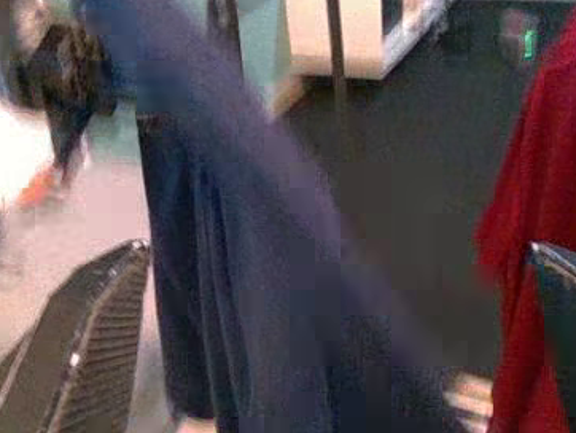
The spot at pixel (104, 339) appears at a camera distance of 3 inches.
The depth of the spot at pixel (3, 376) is 3 inches.
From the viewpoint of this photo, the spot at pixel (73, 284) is 4 inches away.
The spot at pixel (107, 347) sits 3 inches from the camera.
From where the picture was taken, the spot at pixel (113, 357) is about 4 inches away.
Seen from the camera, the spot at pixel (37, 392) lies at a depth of 3 inches.
